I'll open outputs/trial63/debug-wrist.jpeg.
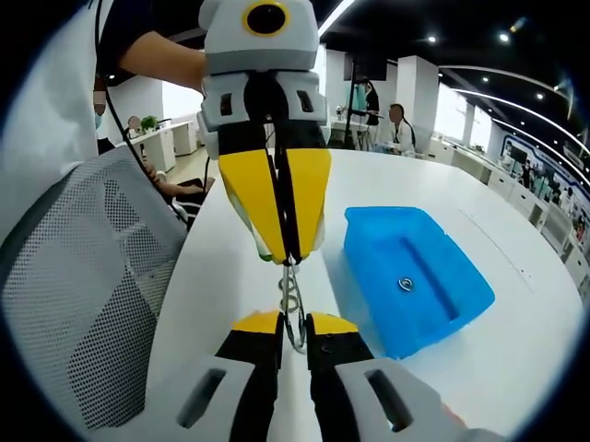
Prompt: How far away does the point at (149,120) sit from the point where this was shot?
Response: Around 229.9 centimetres.

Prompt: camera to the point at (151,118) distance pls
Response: Approximately 232.4 centimetres.

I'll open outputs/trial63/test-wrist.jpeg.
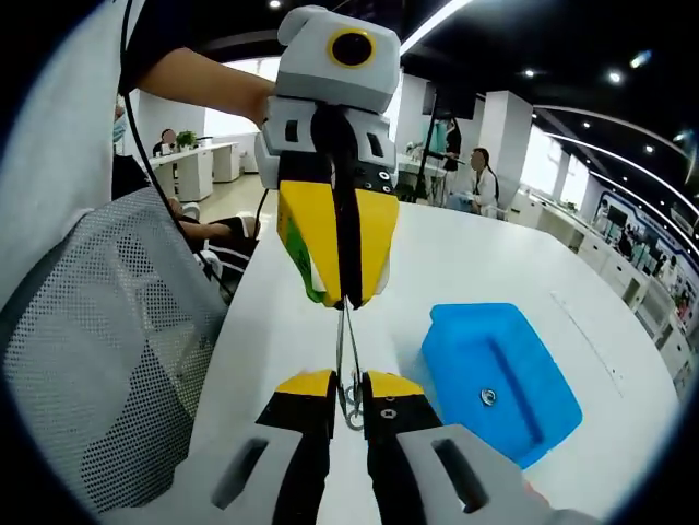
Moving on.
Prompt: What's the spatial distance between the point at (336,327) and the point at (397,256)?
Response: Somewhere around 19.3 centimetres.

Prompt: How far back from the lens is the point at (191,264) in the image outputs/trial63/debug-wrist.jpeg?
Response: Around 20.4 centimetres.

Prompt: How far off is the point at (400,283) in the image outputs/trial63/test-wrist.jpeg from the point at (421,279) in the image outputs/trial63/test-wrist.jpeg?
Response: Approximately 3.9 centimetres.

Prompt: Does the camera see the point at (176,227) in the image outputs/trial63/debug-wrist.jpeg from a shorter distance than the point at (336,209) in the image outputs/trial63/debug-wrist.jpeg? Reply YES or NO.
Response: YES

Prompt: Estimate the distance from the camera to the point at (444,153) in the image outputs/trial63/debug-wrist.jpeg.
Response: The point at (444,153) in the image outputs/trial63/debug-wrist.jpeg sits about 220.8 centimetres away.

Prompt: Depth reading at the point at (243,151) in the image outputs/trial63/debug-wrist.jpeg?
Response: 8.4 centimetres from the camera.

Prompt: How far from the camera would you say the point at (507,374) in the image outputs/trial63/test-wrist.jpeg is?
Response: 19.1 centimetres, roughly.

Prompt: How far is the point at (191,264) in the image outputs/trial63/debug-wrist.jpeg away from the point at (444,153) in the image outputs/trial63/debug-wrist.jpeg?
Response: Straight line: 333.7 centimetres.

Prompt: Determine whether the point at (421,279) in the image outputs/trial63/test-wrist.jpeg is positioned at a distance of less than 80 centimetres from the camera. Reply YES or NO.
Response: YES

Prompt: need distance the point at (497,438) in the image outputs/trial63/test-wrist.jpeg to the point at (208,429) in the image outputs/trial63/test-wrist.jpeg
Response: Approximately 24.3 centimetres.

